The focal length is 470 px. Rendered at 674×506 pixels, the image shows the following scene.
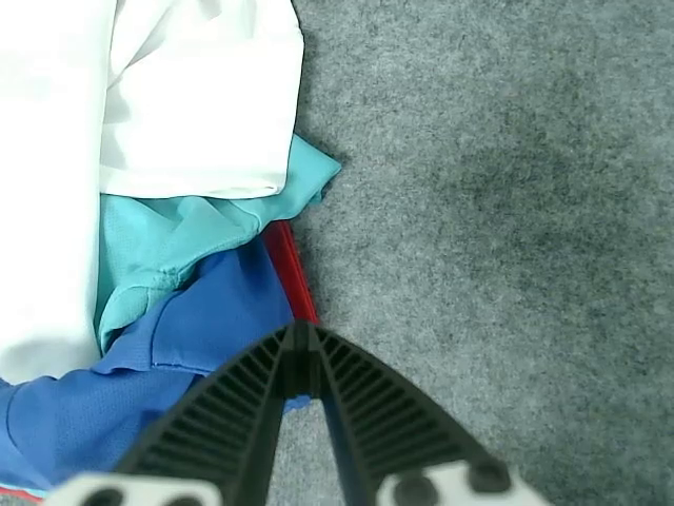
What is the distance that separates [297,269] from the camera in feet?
0.845

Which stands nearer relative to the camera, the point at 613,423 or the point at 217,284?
the point at 217,284

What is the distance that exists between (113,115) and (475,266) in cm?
19.7

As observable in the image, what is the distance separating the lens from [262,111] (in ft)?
0.806

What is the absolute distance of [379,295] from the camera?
25.5cm

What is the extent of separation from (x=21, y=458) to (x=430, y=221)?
0.678ft

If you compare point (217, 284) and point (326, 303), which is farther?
point (326, 303)

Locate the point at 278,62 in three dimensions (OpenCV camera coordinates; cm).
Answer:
(-2.9, -9.9, 24.7)

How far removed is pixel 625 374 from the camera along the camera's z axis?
23.7 cm

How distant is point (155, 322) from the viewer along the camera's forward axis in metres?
0.189

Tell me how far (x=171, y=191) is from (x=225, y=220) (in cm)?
3.3

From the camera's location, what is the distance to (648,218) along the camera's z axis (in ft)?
0.780

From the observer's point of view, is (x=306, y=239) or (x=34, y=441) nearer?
(x=34, y=441)

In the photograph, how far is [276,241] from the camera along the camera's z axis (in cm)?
25.8

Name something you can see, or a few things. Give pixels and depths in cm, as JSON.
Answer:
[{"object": "stacked white shirt", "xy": [191, 95], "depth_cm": 24.1}]

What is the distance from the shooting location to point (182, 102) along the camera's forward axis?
0.240 metres

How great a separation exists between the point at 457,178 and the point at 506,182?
0.97 inches

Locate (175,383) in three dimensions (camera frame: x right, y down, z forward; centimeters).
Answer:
(-6.9, 5.6, 20.7)
